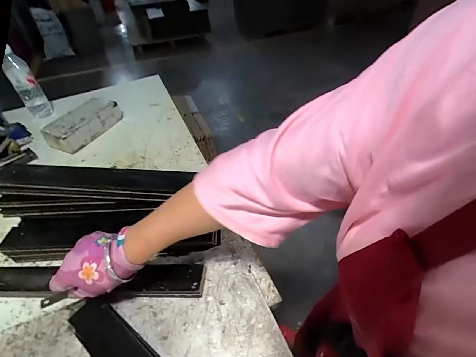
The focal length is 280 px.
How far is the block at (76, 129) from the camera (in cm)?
84.3
